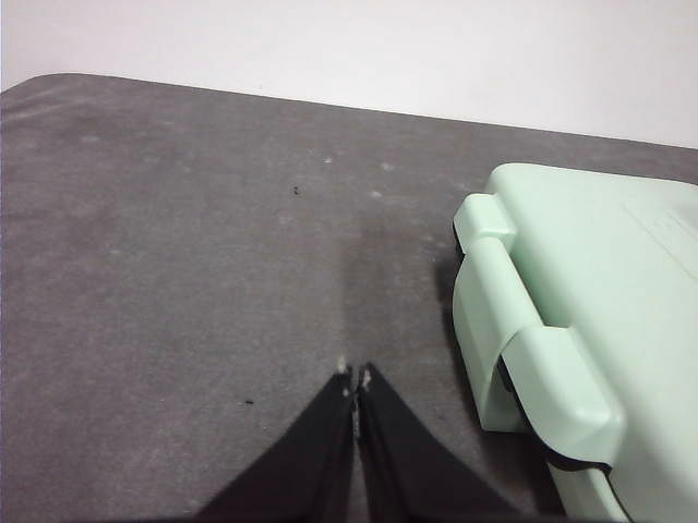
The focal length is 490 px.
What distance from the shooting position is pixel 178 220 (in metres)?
0.387

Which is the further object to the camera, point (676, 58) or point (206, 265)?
point (676, 58)

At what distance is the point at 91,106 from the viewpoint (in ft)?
1.852

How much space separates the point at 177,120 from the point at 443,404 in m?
0.454

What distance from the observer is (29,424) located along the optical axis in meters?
0.228

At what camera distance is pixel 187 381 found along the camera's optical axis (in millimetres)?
260

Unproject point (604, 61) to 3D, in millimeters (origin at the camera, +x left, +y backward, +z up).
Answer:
(-335, -675, 272)

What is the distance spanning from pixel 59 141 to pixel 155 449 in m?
0.377

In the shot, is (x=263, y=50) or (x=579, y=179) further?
(x=263, y=50)

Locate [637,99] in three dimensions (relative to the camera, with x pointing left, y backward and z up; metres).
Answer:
(-0.396, -0.703, 0.230)

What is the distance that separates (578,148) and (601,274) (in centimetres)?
49.4

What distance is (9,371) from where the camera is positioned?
25.1 centimetres

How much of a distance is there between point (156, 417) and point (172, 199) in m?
0.221

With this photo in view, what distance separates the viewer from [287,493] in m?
0.071

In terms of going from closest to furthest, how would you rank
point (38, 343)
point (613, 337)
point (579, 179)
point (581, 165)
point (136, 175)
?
point (613, 337)
point (38, 343)
point (579, 179)
point (136, 175)
point (581, 165)

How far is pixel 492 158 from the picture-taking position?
23.30 inches

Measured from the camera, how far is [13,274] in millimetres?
311

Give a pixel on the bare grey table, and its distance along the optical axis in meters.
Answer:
(165, 272), 0.331 meters
